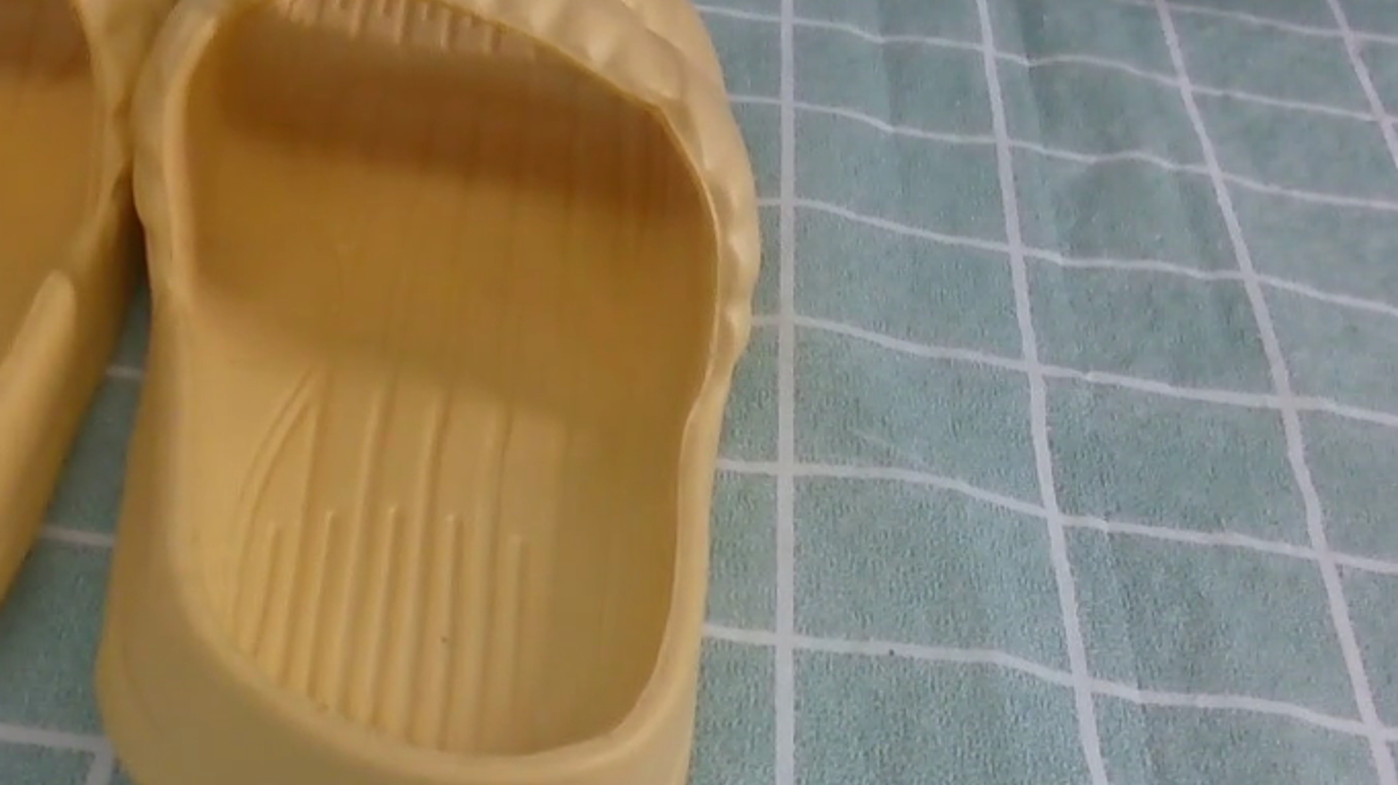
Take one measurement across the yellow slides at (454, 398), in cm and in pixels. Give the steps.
Physical size ~ 8.6 cm
Opposite edges: (147, 375), (722, 419)
Size in the image = sqrt((722 - 147)**2 + (419 - 375)**2) = 577 px
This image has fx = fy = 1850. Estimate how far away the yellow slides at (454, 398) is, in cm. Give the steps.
Distance from the camera = focal length * physical size / size in the image = 1850 * 8.6 / 577 = 27.6 cm
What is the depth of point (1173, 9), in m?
0.46
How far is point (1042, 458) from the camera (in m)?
0.33
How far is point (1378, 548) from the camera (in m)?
0.32
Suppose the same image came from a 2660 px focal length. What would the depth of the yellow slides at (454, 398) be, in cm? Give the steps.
Distance from the camera = focal length * physical size / size in the image = 2660 * 8.6 / 577 = 39.6 cm
